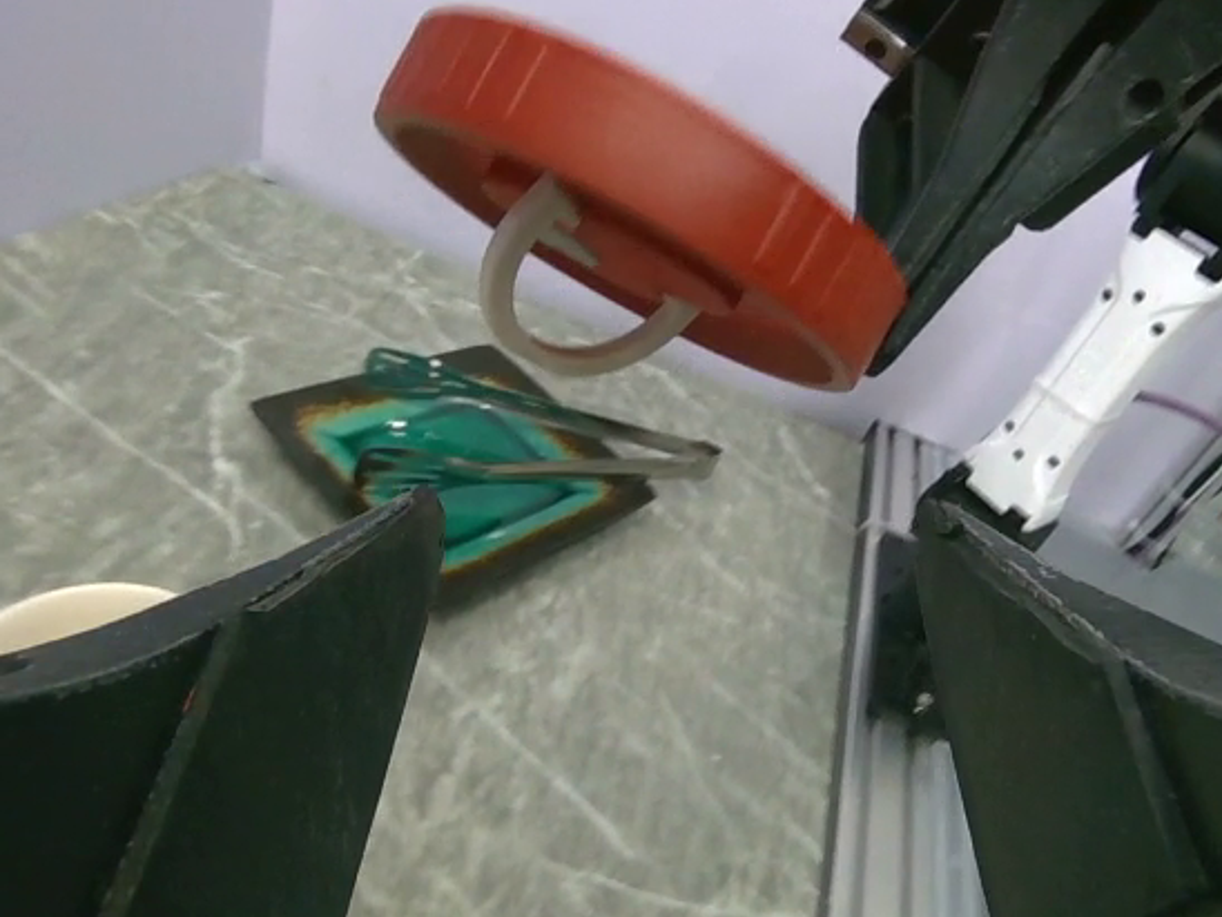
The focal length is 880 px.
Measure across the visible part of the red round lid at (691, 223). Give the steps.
Physical size ≈ 10.0 cm
Edges: (403, 54), (882, 336)
Size in pixels = √((882 - 403)² + (336 - 54)²) = 556 px
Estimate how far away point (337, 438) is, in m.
0.60
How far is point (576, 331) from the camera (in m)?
0.86
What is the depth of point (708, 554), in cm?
66.1
